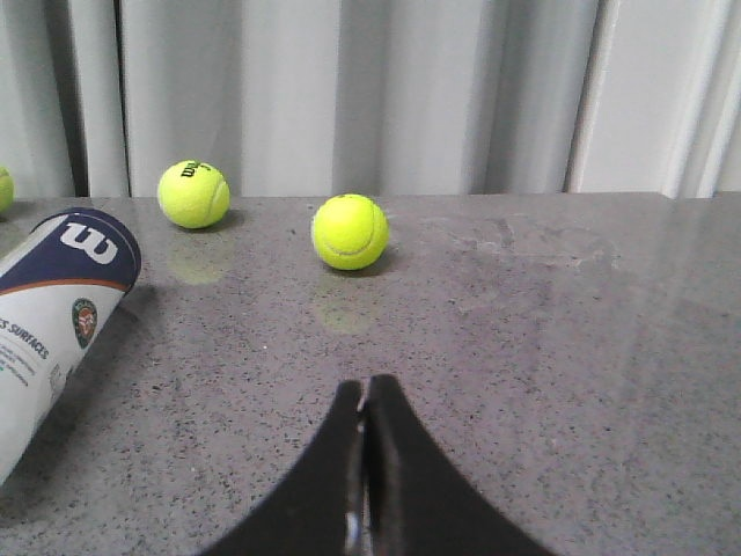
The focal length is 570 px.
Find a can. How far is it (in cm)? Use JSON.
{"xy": [65, 278], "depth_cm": 33.9}
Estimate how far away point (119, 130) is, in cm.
63.4
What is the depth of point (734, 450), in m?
0.317
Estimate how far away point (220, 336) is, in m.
0.403
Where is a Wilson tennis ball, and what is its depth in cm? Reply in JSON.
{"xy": [193, 190], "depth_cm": 54.9}
